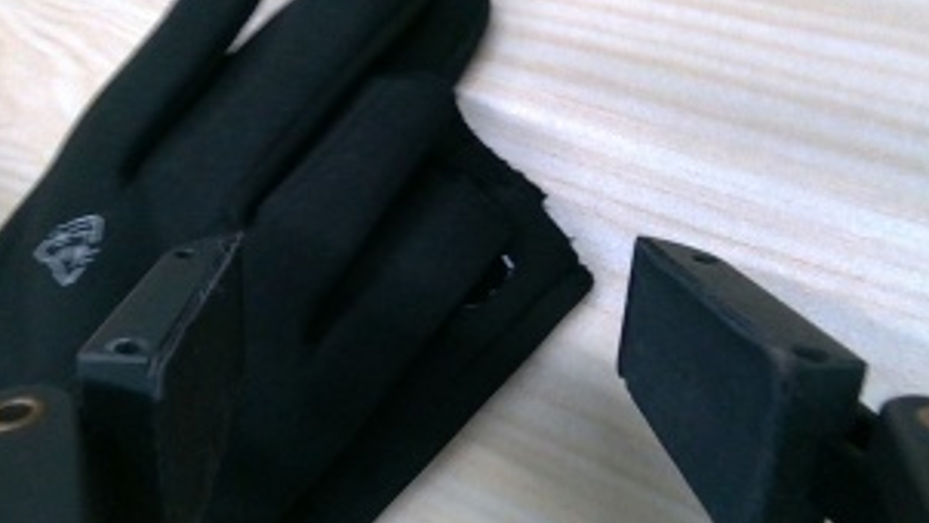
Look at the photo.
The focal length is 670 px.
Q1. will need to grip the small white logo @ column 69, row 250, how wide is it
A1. 1.5 centimeters

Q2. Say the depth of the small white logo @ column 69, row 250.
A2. 14.5 centimeters

